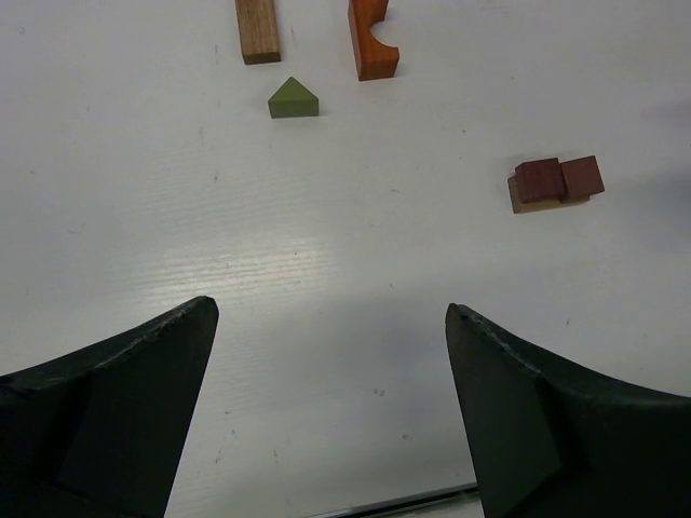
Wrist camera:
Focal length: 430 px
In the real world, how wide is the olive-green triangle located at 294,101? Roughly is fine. 3 cm, roughly.
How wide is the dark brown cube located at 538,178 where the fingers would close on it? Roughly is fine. 3 cm wide.
